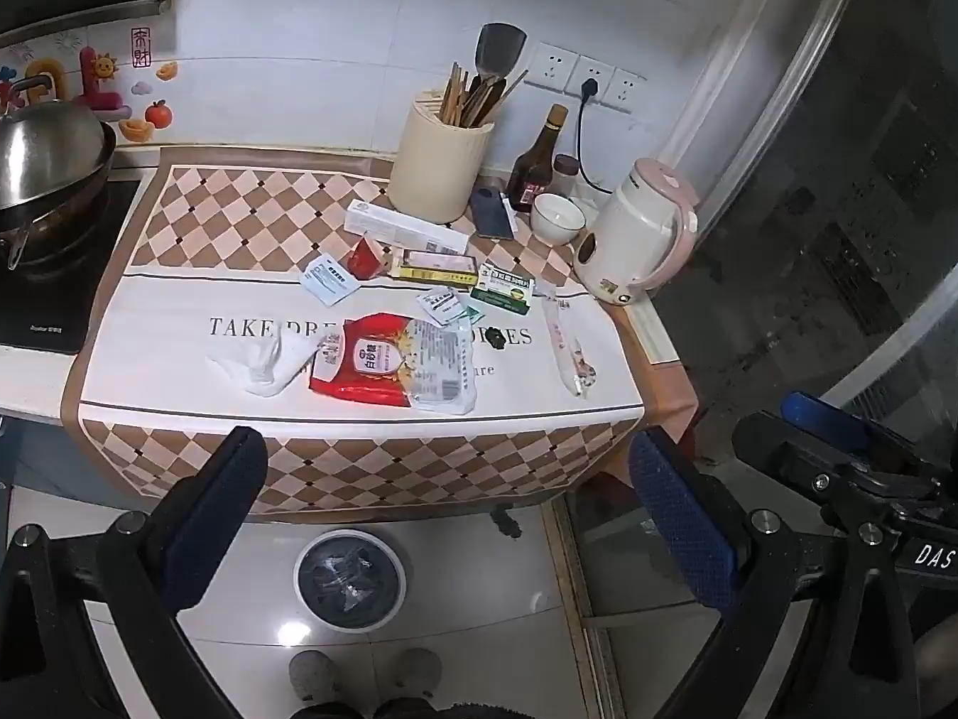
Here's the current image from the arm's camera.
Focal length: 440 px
The round trash bin and the tabletop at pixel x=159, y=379: which of them is farther from the lens? -> Of the round trash bin and the tabletop, the one farther from the camera is the round trash bin.
Compare the depth of the green medicine box and the white bowl; which is closer to the camera? -> From the camera's viewpoint, the closer of the green medicine box and the white bowl is the green medicine box.
Next: the crumpled white tissue or the pink-and-white kettle, which is closer to the camera? -> From the camera's viewpoint, the closer of the crumpled white tissue and the pink-and-white kettle is the crumpled white tissue.
